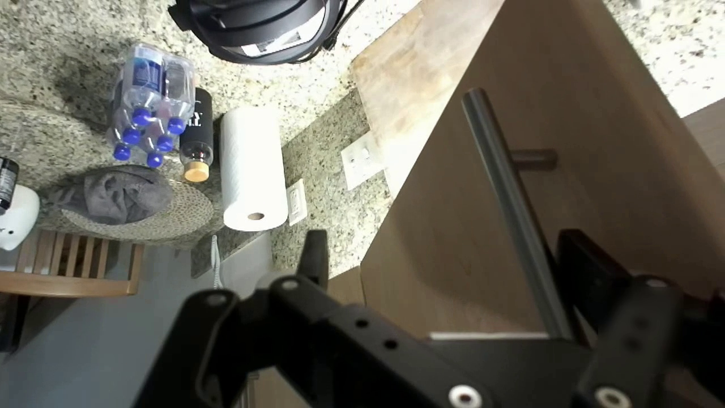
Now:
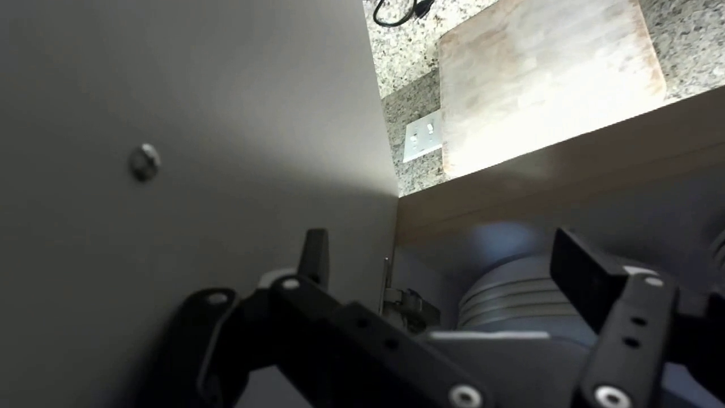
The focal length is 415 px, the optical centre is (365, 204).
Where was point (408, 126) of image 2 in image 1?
[342, 152]
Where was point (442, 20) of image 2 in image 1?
[349, 47]
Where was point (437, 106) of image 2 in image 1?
[366, 129]
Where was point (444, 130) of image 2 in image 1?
[382, 155]
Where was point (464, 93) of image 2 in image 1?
[391, 116]
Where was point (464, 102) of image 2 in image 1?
[393, 125]
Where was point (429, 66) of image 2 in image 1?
[346, 88]
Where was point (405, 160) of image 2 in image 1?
[350, 187]
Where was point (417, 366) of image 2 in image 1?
on the gripper
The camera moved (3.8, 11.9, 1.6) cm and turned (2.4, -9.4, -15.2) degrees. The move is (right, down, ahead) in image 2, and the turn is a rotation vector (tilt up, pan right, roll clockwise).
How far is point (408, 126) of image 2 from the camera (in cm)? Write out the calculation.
Match in image 1: (342, 152)
Lens distortion: small
With the camera's turn undone = (342, 152) rotated by (-2.4, 9.4, 15.2) degrees = (422, 174)
Disparity in y = 174 − 126 = 48 px
Pixels from centre = 174 − 204 = -30 px
Depth = (focal length × move down − pixels from centre × move ahead) / disparity = (415 × 11.9 − (-30) × 1.6) / 48 = (4938.5 − (-48)) / 48 = 4986.5 / 48 = 103.9 cm
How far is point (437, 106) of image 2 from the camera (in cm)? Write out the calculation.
Match in image 1: (366, 129)
Lens distortion: small
With the camera's turn undone = (366, 129) rotated by (-2.4, 9.4, 15.2) degrees = (451, 157)
Disparity in y = 157 − 106 = 51 px
Pixels from centre = 157 − 204 = -47 px
Depth = (focal length × move down − pixels from centre × move ahead) / disparity = (415 × 11.9 − (-47) × 1.6) / 51 = (4938.5 − (-75.2)) / 51 = 5013.7 / 51 = 98.3 cm
